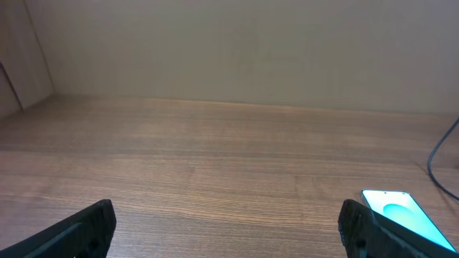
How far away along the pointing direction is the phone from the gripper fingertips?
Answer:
173 millimetres
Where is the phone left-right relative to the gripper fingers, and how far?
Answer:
Right: 231 millimetres
